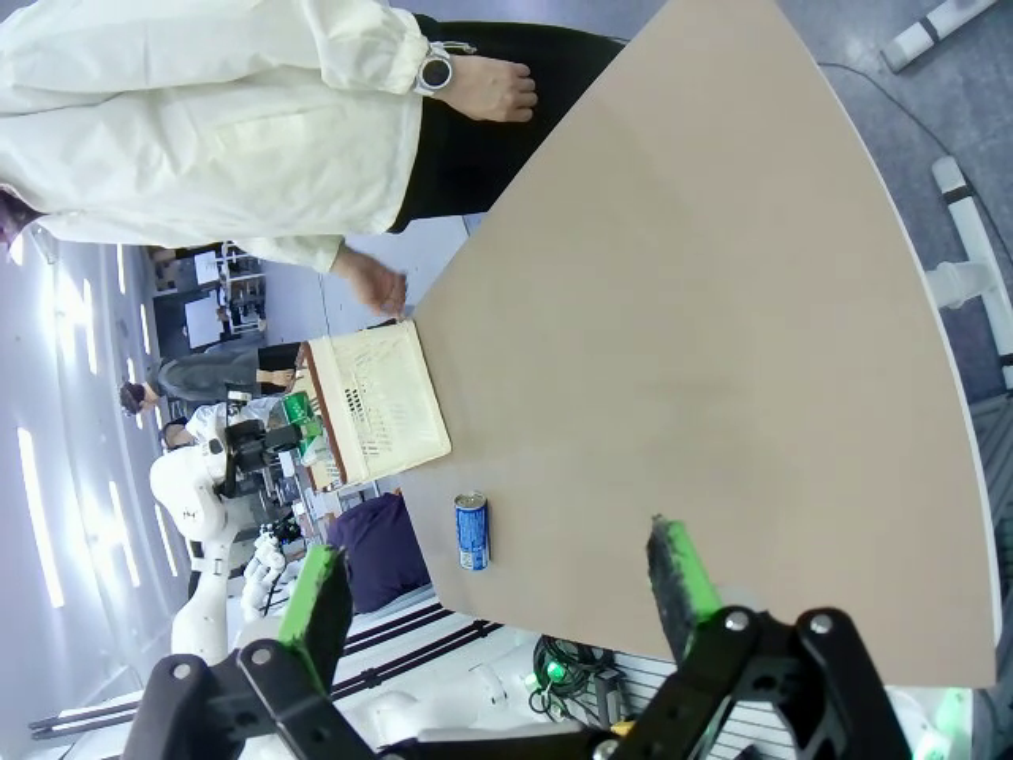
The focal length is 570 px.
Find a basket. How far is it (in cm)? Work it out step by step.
Location: (374, 380)
Opposite edges: (357, 333), (400, 473)
Span in the image = √((400 - 357)² + (473 - 333)²) = 146 px
Actual span ≈ 25.6 cm
Depth = focal length × actual span / span in the image = 570 × 25.6 / 146 = 99.9 cm
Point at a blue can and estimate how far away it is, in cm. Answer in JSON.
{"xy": [472, 507], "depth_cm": 90.7}
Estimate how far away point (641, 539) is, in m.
0.606
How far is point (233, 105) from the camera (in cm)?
58.0
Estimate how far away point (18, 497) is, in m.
2.544
